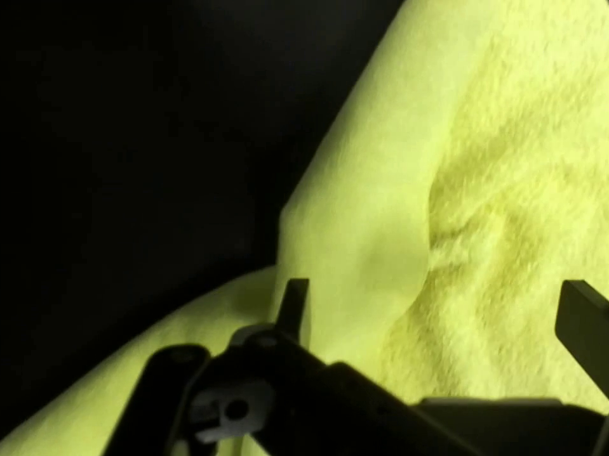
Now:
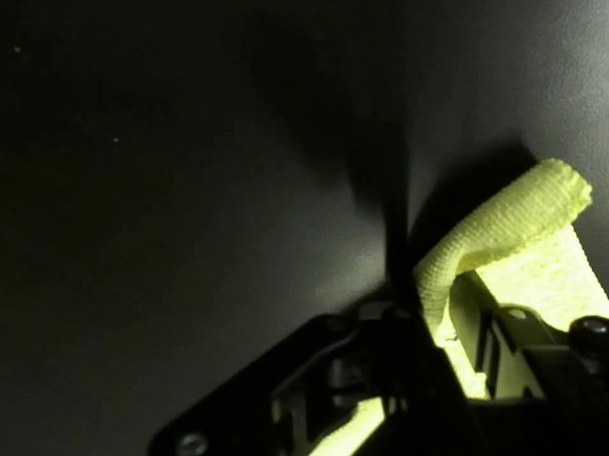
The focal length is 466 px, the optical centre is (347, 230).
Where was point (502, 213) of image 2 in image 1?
out of view
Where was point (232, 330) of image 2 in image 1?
[271, 63]
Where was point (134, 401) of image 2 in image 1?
[152, 190]
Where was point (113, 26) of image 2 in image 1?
out of view
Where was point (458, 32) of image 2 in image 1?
out of view
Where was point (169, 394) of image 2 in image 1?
[196, 172]
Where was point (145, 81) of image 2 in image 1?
out of view
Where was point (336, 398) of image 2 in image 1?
on the gripper
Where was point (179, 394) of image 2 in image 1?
[207, 170]
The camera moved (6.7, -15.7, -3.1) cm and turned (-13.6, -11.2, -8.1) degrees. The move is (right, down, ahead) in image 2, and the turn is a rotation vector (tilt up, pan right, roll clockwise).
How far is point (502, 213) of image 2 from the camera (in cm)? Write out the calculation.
Match in image 1: out of view, so can't triangulate
Depth by eye ~ 14.8 cm
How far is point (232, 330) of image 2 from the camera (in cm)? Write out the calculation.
Match in image 1: (271, 63)
Lens distortion: small
Corrected for the turn = (271, 63) rotated by (13.6, 11.2, 8.1) degrees = (395, -78)
Parallax in y = -78 - 330 = -408 px
Pixels from centre = -78 - 230 = -308 px
Depth = (focal length * move down - pixels from centre * move ahead) / parallax = (466 * (-15.7) - (-308) * (-3.1)) / (-408) = (-7316.2 - 954.8) / (-408) = -8271 / (-408) = 20.3 cm
